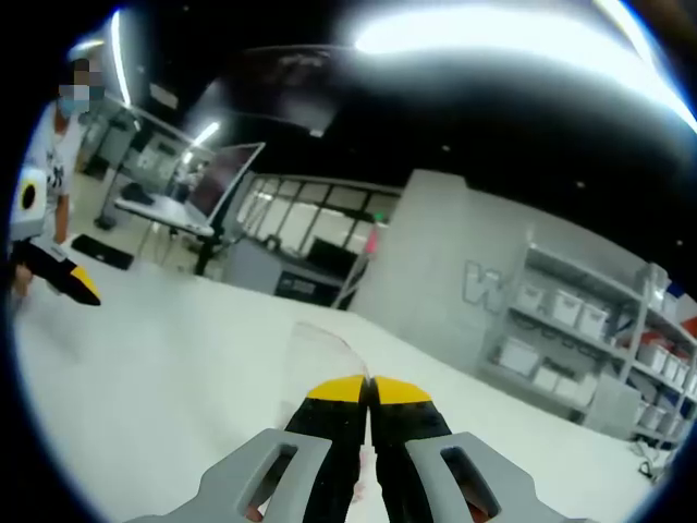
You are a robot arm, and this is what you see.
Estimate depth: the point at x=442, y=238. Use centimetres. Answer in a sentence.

In camera coordinates, the point at x=442, y=238 has a depth of 264 centimetres.

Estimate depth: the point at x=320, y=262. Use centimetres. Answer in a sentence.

In camera coordinates, the point at x=320, y=262 has a depth of 319 centimetres.

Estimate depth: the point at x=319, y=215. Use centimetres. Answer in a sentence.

In camera coordinates, the point at x=319, y=215 has a depth of 431 centimetres.

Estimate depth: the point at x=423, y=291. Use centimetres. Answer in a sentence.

In camera coordinates, the point at x=423, y=291 has a depth of 260 centimetres.

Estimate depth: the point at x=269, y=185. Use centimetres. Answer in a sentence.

In camera coordinates, the point at x=269, y=185 has a depth of 532 centimetres.

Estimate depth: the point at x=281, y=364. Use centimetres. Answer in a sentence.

In camera coordinates, the point at x=281, y=364 has a depth of 36 centimetres.

